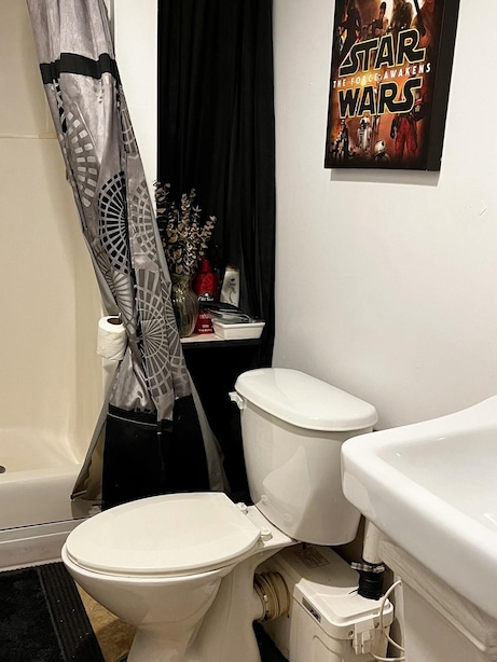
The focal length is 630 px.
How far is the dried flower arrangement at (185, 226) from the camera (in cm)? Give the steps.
Endpoints: (167, 183), (188, 279)
Actual size ≈ 32.4 cm
Size in pixels = √((188 − 167)² + (279 − 183)²) = 98 px
Distance from the camera = focal length × actual size / size in pixels = 630 × 32.4 / 98 = 208.3 cm
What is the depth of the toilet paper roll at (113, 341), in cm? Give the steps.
Endpoints: (111, 316), (111, 360)
Actual size ≈ 13.6 cm
Size in pixels = 360 − 316 = 44 px
Distance from the camera = focal length × actual size / size in pixels = 630 × 13.6 / 44 = 194.7 cm
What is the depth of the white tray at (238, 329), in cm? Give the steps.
Endpoints: (213, 330), (263, 330)
Actual size ≈ 16.5 cm
Size in pixels = 263 − 213 = 50 px
Distance from the camera = focal length × actual size / size in pixels = 630 × 16.5 / 50 = 207.9 cm
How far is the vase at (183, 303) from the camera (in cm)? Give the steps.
Endpoints: (181, 278), (192, 334)
Actual size ≈ 18.9 cm
Size in pixels = √((192 − 181)² + (334 − 278)²) = 57 px
Distance from the camera = focal length × actual size / size in pixels = 630 × 18.9 / 57 = 208.9 cm
